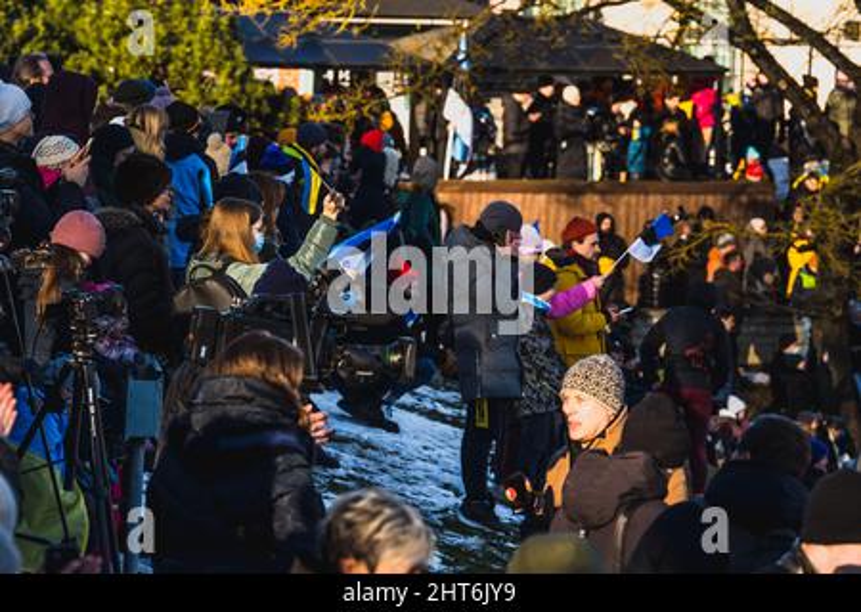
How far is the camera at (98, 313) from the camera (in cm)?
976.6
